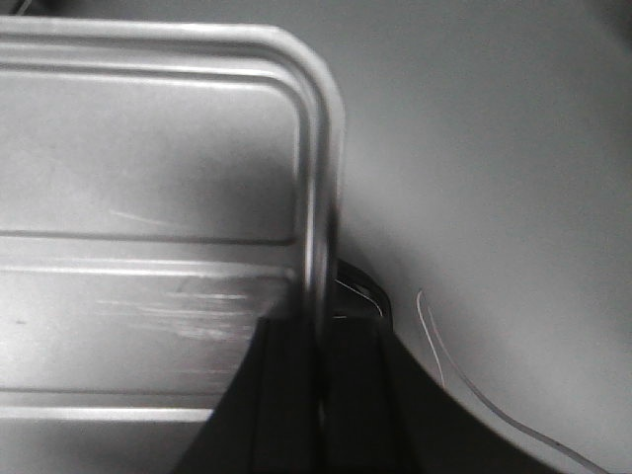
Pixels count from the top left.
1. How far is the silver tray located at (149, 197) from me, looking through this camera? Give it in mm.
Along the camera's viewing axis, the silver tray located at (149, 197) is 122 mm out.
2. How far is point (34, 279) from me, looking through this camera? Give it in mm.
Along the camera's viewing axis, point (34, 279) is 131 mm out.
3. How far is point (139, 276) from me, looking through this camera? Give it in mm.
Along the camera's viewing axis, point (139, 276) is 131 mm out.
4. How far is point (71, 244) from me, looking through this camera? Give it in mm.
Along the camera's viewing axis, point (71, 244) is 127 mm out.
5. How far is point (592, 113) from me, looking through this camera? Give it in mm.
Along the camera's viewing axis, point (592, 113) is 986 mm out.
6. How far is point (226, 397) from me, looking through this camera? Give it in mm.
Along the camera's viewing axis, point (226, 397) is 82 mm out.
